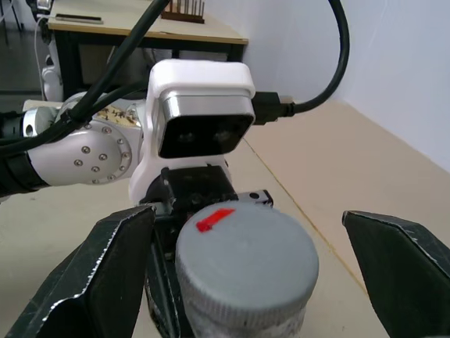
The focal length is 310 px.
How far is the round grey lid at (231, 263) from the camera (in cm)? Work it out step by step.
Real size ≈ 4.4 cm
Edge pixels: (176, 261), (318, 267)
Size in the image = √((318 - 176)² + (267 - 261)²) = 142 px
Distance from the camera = focal length · real size / size in the image = 310 · 4.4 / 142 = 9.6 cm
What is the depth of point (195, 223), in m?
0.106
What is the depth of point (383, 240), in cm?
8.1
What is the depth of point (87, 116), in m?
0.157
